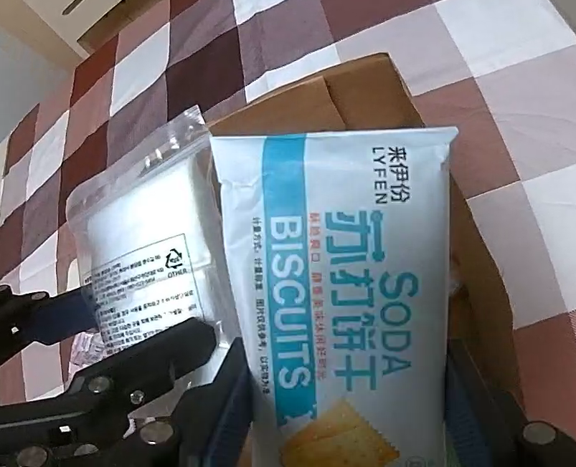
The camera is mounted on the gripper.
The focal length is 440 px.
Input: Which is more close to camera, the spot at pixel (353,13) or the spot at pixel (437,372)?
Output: That would be the spot at pixel (437,372).
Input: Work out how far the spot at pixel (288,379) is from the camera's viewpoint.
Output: 11.7 centimeters or so.
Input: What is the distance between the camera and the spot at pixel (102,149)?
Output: I'd estimate 49.6 centimeters.
